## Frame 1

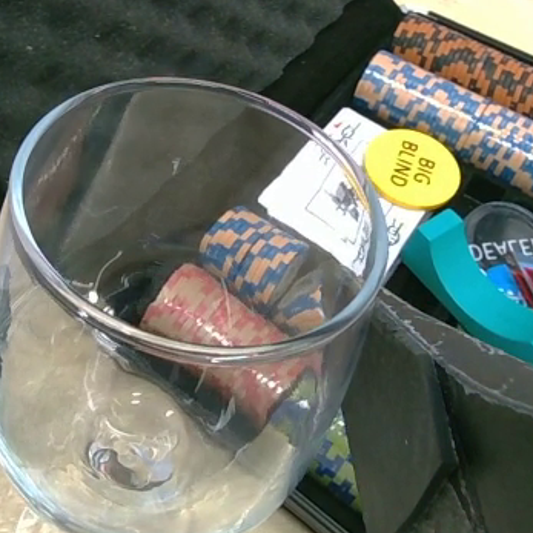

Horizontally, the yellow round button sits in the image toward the right.
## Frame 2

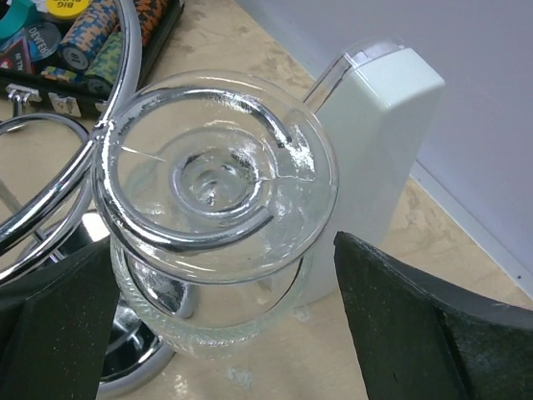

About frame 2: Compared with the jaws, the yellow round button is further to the left in the image.
